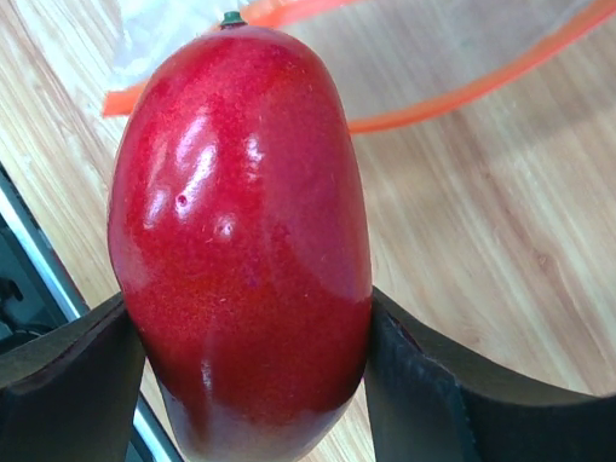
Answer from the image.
Estimate how far from the lens point (531,346) is. [inches]
about 10.6 inches
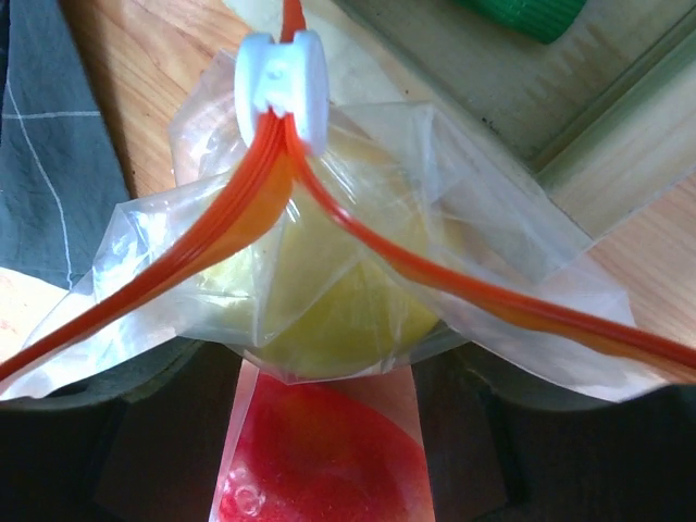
Estimate how far from the lens point (76,145) is. [inches]
about 6.8 inches
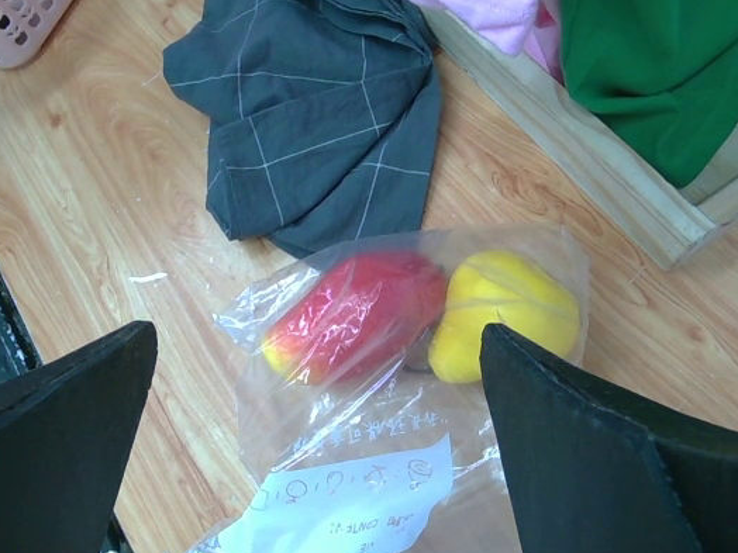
Estimate how far from the lens point (609,135) is. [inches]
about 12.8 inches
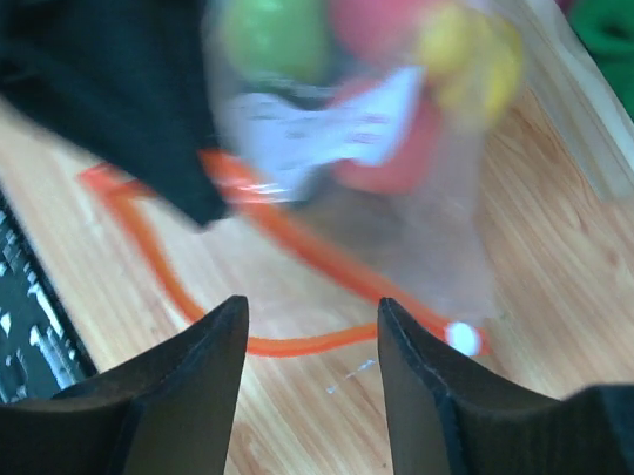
Estimate how far from the lens point (281,368) is. [inches]
about 13.2 inches
